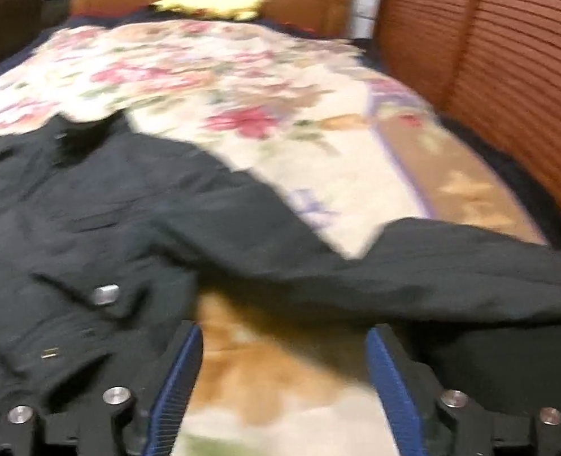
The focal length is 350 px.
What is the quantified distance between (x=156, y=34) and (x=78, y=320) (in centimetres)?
135.3

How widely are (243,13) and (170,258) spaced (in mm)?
1427

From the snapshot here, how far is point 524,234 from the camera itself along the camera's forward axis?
374mm

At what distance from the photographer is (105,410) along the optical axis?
0.063 meters

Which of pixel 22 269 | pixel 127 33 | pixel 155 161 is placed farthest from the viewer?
pixel 127 33

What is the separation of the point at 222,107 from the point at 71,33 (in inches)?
47.06

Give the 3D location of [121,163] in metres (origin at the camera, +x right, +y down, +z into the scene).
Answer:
(-0.211, -0.087, 0.426)

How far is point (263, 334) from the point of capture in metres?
0.279

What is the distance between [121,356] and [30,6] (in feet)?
5.437

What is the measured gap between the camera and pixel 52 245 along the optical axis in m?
0.273

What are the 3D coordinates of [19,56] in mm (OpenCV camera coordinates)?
(-1052, -702, 985)

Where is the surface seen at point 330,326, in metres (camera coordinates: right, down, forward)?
(0.043, 0.085, 0.292)

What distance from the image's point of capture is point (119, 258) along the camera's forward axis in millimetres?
284

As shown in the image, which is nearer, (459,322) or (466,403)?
(466,403)

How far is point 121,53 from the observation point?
3.256ft

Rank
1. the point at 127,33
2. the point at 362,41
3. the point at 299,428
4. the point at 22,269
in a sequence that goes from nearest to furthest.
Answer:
the point at 299,428
the point at 22,269
the point at 127,33
the point at 362,41

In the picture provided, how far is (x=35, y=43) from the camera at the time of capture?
1.097m

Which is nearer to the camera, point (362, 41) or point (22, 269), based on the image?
point (22, 269)

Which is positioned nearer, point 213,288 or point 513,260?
point 513,260

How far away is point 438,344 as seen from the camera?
8.12 inches

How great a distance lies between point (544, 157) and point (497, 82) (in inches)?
8.92

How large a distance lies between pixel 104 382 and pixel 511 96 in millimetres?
818

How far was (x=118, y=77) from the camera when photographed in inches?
31.54
